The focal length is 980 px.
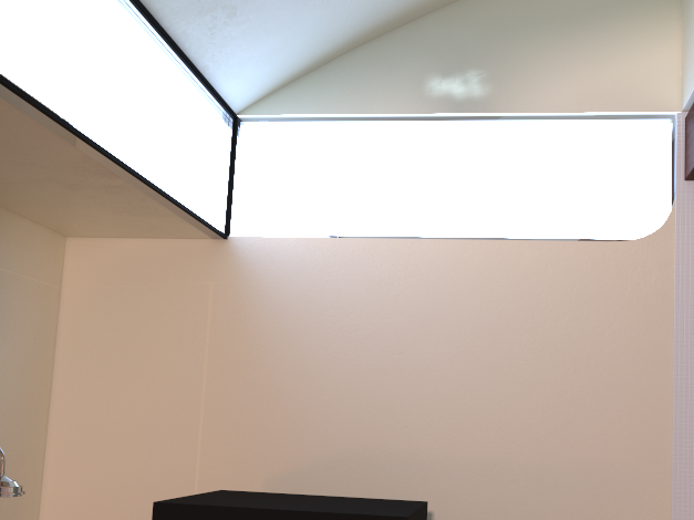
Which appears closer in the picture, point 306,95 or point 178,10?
point 178,10

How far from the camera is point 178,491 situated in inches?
175

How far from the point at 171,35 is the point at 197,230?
3.07 feet

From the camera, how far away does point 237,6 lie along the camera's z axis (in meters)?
3.94

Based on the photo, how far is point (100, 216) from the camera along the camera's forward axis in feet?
14.0

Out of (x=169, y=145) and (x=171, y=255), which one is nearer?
(x=169, y=145)

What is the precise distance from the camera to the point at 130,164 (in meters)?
3.60

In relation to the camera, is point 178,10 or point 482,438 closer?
point 178,10

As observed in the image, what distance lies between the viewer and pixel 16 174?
11.8ft

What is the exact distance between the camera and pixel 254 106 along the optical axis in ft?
15.6

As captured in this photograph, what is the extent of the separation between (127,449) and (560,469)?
1.97 metres

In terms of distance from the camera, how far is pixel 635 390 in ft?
13.7

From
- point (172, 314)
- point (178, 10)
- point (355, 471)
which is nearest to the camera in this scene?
point (178, 10)

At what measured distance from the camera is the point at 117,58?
3503mm

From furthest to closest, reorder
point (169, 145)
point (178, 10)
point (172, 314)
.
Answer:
point (172, 314) > point (169, 145) > point (178, 10)

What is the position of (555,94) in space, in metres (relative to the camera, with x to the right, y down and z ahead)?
(0.95, -0.75, 4.54)

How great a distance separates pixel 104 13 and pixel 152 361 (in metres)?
1.76

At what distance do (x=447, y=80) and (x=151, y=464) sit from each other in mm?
2252

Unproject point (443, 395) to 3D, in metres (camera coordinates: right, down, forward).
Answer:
(0.43, 0.60, 4.32)

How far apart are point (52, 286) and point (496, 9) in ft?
8.07

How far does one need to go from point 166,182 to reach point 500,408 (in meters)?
1.72

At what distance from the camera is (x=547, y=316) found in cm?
431

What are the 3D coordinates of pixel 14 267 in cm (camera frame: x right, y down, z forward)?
(-144, 3, 428)
